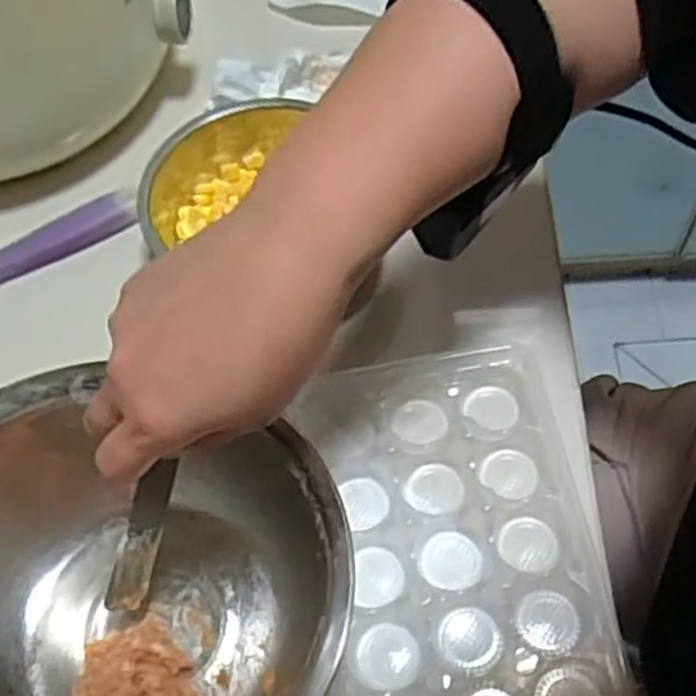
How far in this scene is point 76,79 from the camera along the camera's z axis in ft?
1.759

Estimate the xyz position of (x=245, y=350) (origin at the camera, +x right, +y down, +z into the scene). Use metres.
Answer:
(-0.034, 0.003, 0.286)

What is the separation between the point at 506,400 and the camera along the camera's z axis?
46.1 cm

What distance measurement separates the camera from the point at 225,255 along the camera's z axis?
0.290m

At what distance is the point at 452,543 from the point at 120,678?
0.581 feet

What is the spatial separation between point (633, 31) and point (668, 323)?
1122 millimetres

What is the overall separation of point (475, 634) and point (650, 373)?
1.049m

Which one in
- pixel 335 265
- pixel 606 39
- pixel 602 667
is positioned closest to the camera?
pixel 335 265

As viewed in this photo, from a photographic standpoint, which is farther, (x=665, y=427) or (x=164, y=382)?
(x=665, y=427)

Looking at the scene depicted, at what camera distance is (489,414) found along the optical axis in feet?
1.506

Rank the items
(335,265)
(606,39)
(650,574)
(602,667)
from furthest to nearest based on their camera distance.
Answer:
(650,574)
(602,667)
(606,39)
(335,265)

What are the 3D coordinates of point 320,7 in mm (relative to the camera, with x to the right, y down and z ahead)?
(-13, -238, 634)

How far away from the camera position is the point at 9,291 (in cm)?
54.0

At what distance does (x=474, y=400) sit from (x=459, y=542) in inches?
3.54

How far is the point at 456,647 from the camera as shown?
384 millimetres

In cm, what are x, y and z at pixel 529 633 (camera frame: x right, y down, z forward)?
(9.5, 14.9, 38.2)

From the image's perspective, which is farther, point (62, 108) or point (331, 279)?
point (62, 108)

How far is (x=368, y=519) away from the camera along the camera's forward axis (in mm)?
437

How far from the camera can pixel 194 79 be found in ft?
2.039

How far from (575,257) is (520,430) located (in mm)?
948

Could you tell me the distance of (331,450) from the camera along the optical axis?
0.455 meters

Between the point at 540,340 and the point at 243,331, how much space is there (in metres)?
0.236

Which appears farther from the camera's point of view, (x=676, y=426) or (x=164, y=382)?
(x=676, y=426)
